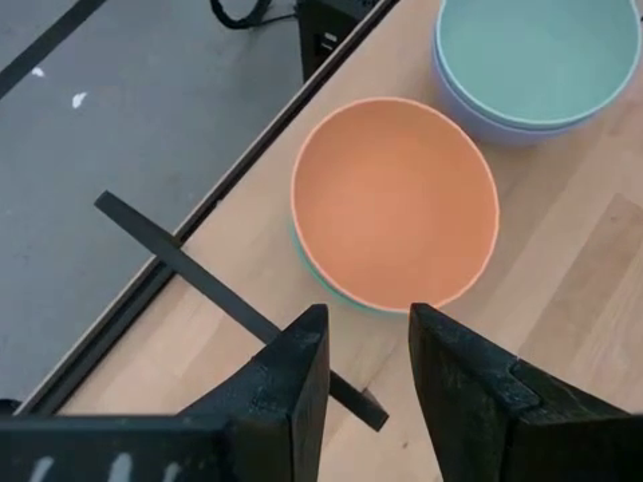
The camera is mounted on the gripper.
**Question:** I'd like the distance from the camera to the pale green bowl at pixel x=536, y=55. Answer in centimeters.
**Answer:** 37.0cm.

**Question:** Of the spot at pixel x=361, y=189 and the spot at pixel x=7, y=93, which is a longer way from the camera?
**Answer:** The spot at pixel x=7, y=93.

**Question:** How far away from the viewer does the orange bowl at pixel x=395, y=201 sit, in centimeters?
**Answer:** 34.6cm.

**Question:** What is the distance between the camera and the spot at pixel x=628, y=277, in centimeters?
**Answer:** 41.4cm.

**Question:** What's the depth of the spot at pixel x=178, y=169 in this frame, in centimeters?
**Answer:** 131.5cm.

